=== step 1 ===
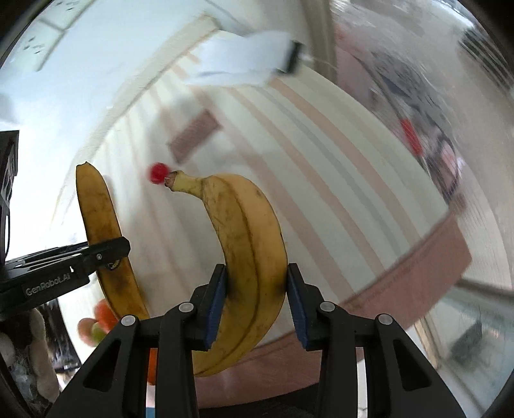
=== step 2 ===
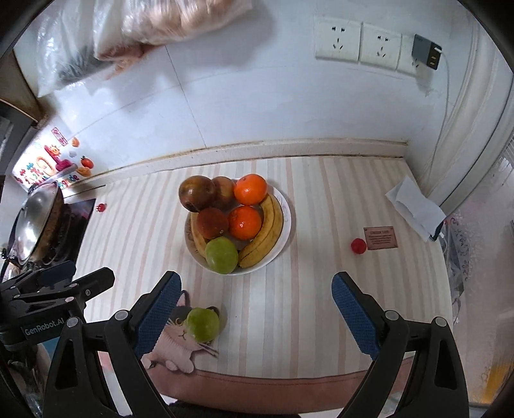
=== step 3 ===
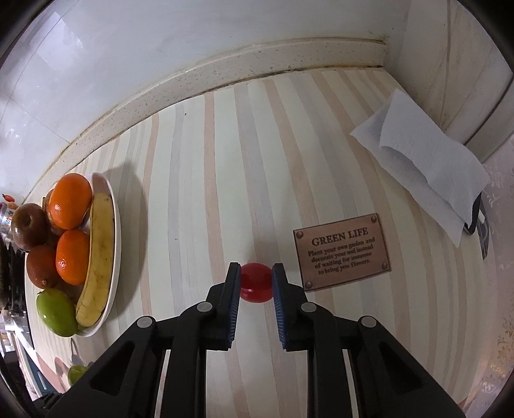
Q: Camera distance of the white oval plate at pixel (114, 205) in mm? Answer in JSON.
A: {"estimate_mm": 162}
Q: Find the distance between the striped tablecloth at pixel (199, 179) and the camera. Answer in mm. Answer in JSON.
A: {"estimate_mm": 184}
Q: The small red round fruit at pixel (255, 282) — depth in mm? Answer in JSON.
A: {"estimate_mm": 124}
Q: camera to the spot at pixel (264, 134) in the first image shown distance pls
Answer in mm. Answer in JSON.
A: {"estimate_mm": 211}
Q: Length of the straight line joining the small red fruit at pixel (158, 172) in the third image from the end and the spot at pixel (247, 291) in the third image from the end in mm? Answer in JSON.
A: {"estimate_mm": 201}
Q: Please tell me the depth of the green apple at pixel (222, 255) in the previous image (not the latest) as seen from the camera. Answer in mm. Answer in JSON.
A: {"estimate_mm": 296}
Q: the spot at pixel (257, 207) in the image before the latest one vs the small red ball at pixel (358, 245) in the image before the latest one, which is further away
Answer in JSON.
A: {"estimate": "spot at pixel (257, 207) in the image before the latest one"}
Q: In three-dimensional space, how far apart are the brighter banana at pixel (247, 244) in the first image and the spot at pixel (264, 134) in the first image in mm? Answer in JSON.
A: {"estimate_mm": 155}
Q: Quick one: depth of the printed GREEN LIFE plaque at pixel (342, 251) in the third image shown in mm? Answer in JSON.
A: {"estimate_mm": 141}
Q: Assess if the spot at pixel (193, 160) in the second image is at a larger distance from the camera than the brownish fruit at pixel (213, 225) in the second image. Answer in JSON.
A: {"estimate": true}
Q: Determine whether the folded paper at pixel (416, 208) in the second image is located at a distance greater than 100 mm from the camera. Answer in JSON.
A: {"estimate": true}
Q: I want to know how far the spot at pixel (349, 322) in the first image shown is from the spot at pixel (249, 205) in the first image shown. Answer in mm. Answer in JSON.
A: {"estimate_mm": 74}
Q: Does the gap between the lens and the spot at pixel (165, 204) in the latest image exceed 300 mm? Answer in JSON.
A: {"estimate": false}
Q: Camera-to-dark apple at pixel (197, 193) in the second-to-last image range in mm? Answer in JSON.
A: {"estimate_mm": 317}
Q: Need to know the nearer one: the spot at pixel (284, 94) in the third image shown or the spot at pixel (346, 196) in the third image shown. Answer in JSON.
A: {"estimate": "spot at pixel (346, 196) in the third image shown"}
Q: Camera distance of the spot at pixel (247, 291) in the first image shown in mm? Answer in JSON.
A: {"estimate_mm": 100}
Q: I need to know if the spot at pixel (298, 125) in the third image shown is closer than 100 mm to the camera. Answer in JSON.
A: {"estimate": false}
